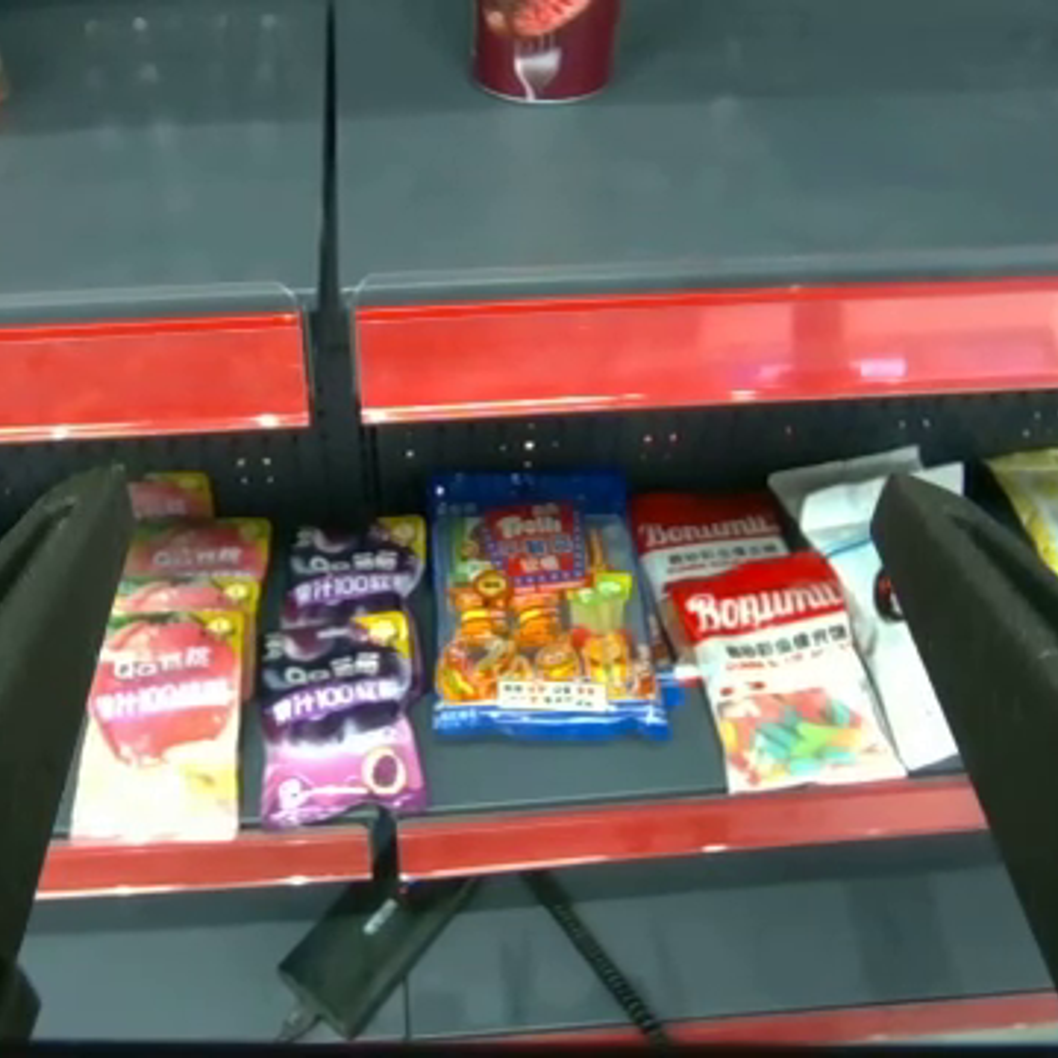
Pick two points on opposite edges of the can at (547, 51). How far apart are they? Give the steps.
True span ≈ 5.9 cm
Edges: (474, 51), (612, 51)
Span in pixels = 612 − 474 = 138 px
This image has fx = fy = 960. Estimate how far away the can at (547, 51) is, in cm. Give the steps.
Depth = focal length × true span / span in pixels = 960 × 5.9 / 138 = 41.0 cm
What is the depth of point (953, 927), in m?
0.905
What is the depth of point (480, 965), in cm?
90.9
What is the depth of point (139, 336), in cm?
31.3
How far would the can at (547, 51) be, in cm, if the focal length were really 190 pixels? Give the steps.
Depth = focal length × true span / span in pixels = 190 × 5.9 / 138 = 8.1 cm
